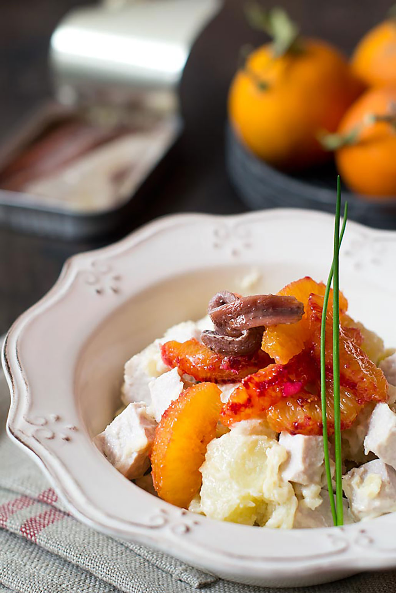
I'm wondering how far the green chive stalk seen at [323, 354] is from the orange segment seen at [304, 383].

The Euclidean distance from the orange segment seen at [304, 383] to the green chive stalk seen at [323, 354] measures 18 mm.

Less than 300 mm between the lens and the orange with green stem seen at [290, 94]? Answer yes or no.

no

How far from the camera would you say the green chive stalk seen at [323, 354] is?

The green chive stalk seen at [323, 354] appears at a camera distance of 359 mm.

How far do you reckon the orange with green stem seen at [290, 94] is from the surface at [154, 68]?

The direct distance between the orange with green stem seen at [290, 94] and the surface at [154, 68] works out to 163 mm.

Can you measure the surface at [250, 460] to the surface at [293, 269]?

Taking depth into account, the surface at [250, 460] and the surface at [293, 269] are 116 mm apart.

From this vantage point, how far off is the orange segment seen at [304, 383]?

From where the picture was taken, the orange segment seen at [304, 383] is about 372 mm away.

